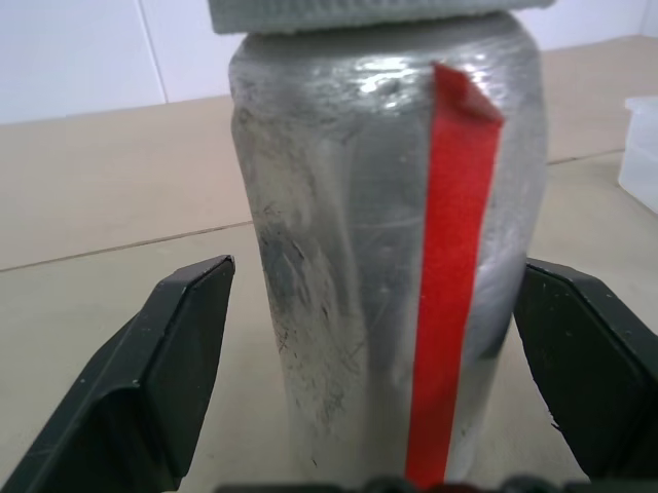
distance from camera to point (536,359):
8.1cm
point (572,368) depth from viewpoint:
7.1cm
sensor-to-point (395,282) distance:
6.2cm
viewer distance to point (450,457):
8.2cm
range point (591,317) to point (324,385):
5.0cm
